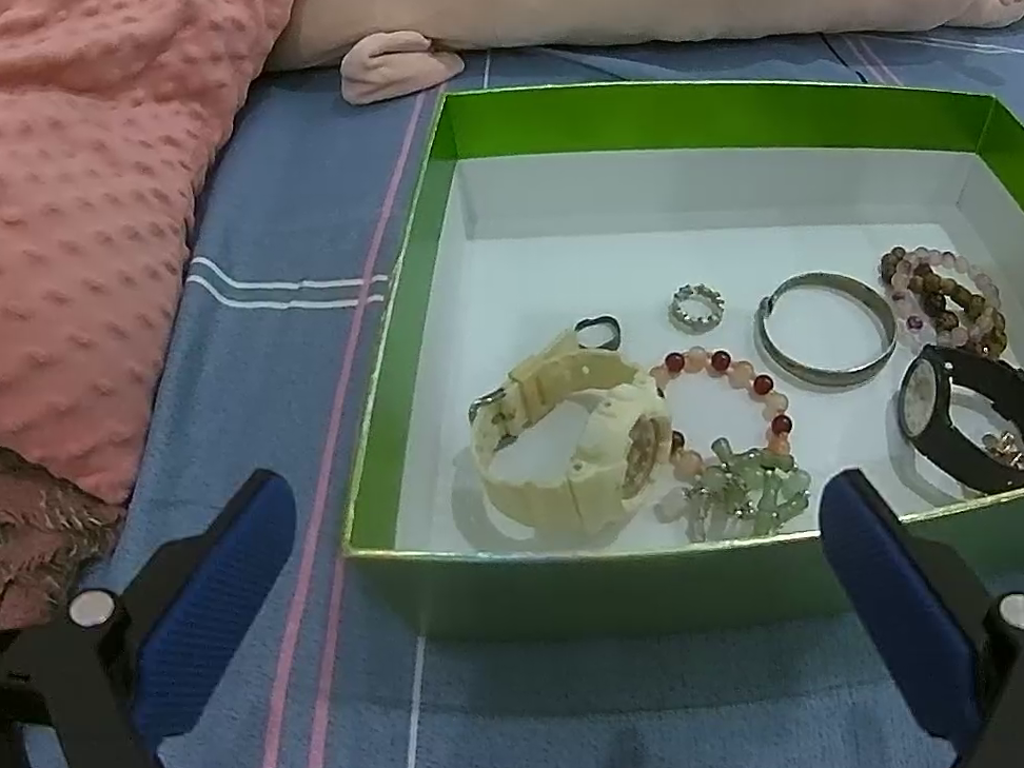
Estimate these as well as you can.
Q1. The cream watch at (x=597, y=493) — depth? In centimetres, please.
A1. 18.1

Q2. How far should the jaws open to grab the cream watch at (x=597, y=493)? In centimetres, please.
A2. 6.2

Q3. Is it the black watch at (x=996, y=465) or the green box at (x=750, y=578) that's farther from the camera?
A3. black watch

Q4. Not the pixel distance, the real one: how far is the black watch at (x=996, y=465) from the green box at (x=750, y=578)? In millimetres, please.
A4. 113

